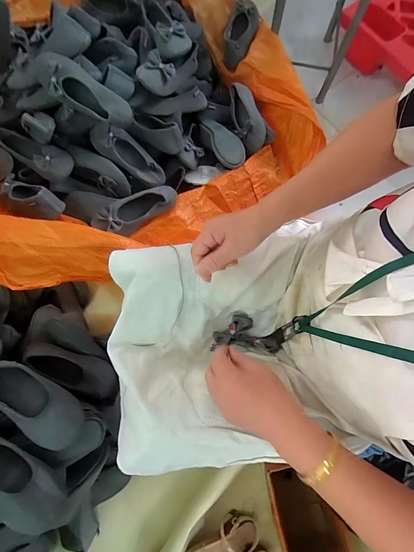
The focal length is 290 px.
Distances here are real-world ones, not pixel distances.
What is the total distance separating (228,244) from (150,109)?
68.5 cm

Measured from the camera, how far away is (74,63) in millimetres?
719

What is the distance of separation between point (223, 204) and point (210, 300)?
1.664 feet

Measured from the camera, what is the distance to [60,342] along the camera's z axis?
29.21 inches

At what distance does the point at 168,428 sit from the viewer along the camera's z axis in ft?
1.278

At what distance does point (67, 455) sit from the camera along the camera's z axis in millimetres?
587

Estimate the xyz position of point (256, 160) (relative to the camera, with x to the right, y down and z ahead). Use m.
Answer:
(0.156, -0.363, 0.900)

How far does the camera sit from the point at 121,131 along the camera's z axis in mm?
821

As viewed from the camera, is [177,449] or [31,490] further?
[31,490]

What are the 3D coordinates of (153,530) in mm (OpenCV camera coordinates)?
(-141, 666, 753)

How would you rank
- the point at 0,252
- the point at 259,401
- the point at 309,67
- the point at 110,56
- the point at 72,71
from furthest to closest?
the point at 309,67 > the point at 110,56 > the point at 72,71 > the point at 0,252 > the point at 259,401

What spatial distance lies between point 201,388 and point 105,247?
0.420m

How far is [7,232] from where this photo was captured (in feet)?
2.041

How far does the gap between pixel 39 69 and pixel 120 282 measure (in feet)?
2.142

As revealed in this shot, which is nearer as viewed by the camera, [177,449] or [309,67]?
[177,449]

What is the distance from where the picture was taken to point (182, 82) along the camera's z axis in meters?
0.855

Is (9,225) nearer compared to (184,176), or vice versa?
(9,225)

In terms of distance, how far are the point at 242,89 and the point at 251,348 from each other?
0.862m

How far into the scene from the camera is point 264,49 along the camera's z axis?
3.082 feet

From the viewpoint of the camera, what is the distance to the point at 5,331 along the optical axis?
730 millimetres

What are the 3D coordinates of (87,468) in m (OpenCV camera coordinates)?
(-0.266, 0.429, 0.639)

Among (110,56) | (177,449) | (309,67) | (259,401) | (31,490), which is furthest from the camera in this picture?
(309,67)

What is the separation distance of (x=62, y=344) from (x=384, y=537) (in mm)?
726
